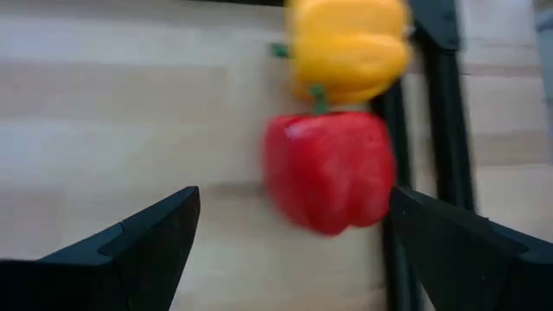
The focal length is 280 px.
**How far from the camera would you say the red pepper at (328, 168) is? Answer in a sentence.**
I'd estimate 15.7 cm.

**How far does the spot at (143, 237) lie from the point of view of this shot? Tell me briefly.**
Around 6.9 cm.

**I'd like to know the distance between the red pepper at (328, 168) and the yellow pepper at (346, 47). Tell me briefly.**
approx 7.3 cm

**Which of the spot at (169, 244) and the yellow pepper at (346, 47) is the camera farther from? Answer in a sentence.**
The yellow pepper at (346, 47) is further.

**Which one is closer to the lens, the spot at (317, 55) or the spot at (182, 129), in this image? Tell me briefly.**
The spot at (317, 55), I think.

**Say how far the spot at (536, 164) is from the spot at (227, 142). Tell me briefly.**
Best guess: 27.6 cm.

